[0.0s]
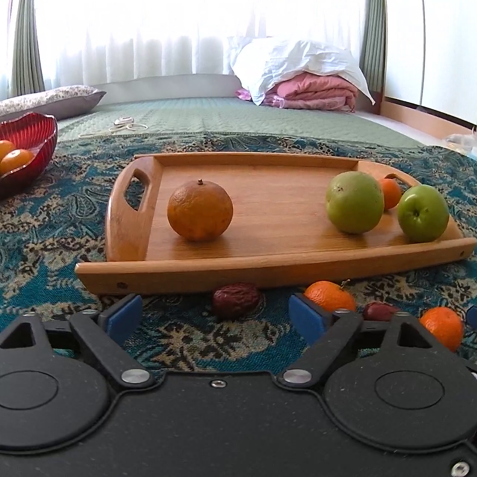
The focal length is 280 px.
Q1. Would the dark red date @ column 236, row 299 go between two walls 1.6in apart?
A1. Yes

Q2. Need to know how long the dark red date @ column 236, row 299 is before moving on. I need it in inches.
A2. 1.3in

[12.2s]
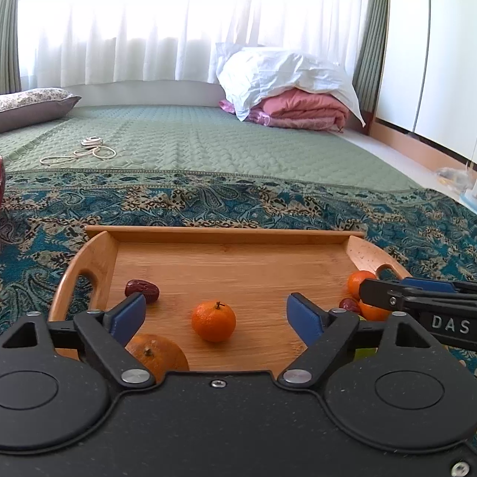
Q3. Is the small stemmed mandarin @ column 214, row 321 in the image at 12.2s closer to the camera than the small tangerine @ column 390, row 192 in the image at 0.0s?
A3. Yes

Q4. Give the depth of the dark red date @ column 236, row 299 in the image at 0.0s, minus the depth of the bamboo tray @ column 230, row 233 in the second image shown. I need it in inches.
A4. -6.8in

